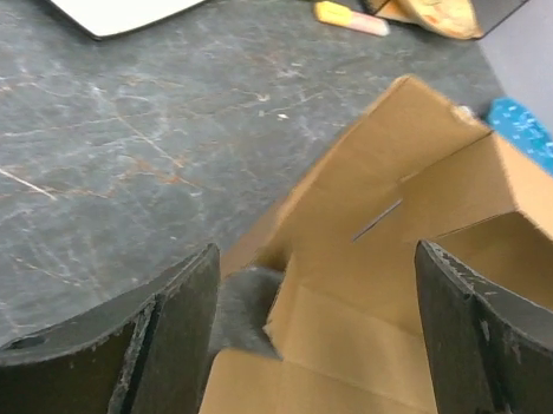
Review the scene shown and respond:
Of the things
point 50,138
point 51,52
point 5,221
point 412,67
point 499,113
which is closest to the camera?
point 5,221

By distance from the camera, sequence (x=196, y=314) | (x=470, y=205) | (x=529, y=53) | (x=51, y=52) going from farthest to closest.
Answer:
(x=529, y=53)
(x=51, y=52)
(x=470, y=205)
(x=196, y=314)

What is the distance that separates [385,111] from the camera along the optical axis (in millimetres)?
238

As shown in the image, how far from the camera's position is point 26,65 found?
12.55 inches

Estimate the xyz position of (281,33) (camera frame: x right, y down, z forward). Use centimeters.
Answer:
(0.6, -18.0, 47.8)

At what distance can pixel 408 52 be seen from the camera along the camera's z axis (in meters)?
0.611

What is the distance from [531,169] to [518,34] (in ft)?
2.004

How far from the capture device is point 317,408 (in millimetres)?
314

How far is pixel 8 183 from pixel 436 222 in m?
0.246

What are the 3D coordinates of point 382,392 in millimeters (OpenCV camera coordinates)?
(80, 141, 346)

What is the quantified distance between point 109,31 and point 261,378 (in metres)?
0.262

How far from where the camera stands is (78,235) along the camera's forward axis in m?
0.291

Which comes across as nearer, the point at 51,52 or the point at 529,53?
the point at 51,52

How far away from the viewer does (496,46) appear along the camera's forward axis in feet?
2.490

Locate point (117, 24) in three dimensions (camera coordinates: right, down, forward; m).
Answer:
(-0.116, -0.134, 0.347)

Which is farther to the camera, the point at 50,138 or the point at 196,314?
the point at 50,138

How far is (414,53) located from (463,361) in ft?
1.955

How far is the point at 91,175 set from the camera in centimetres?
31.1

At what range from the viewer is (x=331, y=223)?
1.008 ft

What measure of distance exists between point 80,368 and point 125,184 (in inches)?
10.47

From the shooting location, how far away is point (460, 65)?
684mm

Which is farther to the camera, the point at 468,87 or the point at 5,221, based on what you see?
the point at 468,87
